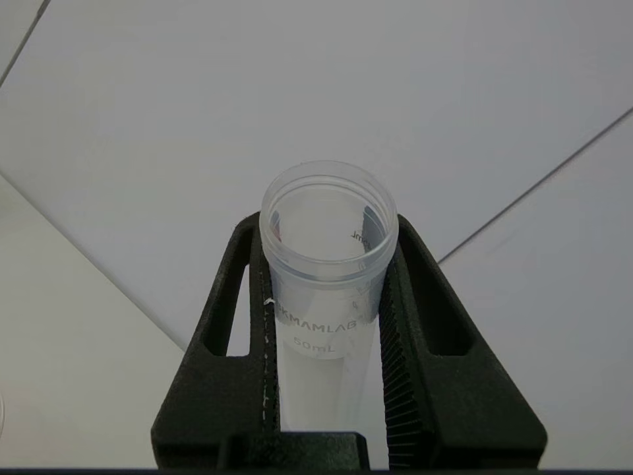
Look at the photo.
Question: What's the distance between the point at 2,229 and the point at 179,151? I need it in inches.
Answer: 6.8 inches

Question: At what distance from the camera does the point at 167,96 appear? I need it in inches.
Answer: 14.3 inches

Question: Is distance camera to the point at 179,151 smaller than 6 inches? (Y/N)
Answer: N

